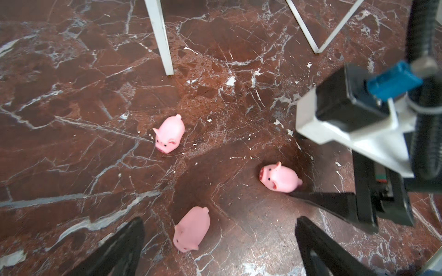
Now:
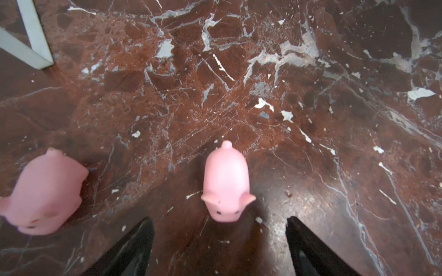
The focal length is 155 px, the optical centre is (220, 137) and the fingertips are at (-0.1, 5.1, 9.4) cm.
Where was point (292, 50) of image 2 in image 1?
[299, 99]
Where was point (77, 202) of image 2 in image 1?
[178, 143]
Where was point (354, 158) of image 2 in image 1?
[323, 164]
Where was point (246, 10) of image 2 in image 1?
[278, 71]
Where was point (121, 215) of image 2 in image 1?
[196, 157]
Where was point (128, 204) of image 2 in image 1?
[200, 153]
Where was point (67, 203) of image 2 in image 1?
[177, 142]
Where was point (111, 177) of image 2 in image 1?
[193, 137]
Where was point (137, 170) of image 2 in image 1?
[207, 137]
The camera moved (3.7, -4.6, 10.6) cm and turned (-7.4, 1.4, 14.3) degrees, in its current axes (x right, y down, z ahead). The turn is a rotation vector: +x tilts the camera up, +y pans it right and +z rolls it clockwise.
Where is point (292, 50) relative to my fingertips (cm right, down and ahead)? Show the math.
Same point in image 1: (299, 99)
Lens distortion: small
With the camera's turn undone = (299, 99) rotated by (7.4, -1.4, -14.3) degrees = (283, 59)
Disparity in x = 283 - 292 = -9 px, too small to triangulate
Depth ≈ 15.1 cm
Right of the camera ≈ 7.0 cm
Down from the camera ≈ -7.9 cm
From the fingertips = (right, down, depth) - fingertips = (7.0, -7.9, 15.1) - (-0.1, 5.1, 9.4) = (7.1, -13.0, 5.7) cm
Between the fingers? no
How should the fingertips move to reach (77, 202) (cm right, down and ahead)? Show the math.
Same point in image 1: (178, 143)
Lens distortion: small
With the camera's turn undone = (178, 143) rotated by (7.4, -1.4, -14.3) degrees = (174, 134)
Disparity in x = 174 - 77 = 97 px
Pixels from centre = 174 - 220 = -46 px
Depth = (focal length × move right - pixels from centre × move ahead) / disparity = (155 × 3.7 - (-46) × 10.6) / 97 = (573.5 - (-487.6)) / 97 = 1061.1 / 97 = 10.9 cm
Right of the camera ≈ -10.1 cm
Down from the camera ≈ 4.3 cm
From the fingertips = (right, down, depth) - fingertips = (-10.1, 4.3, 10.9) - (-0.1, 5.1, 9.4) = (-10.0, -0.8, 1.5) cm
Between the fingers? no
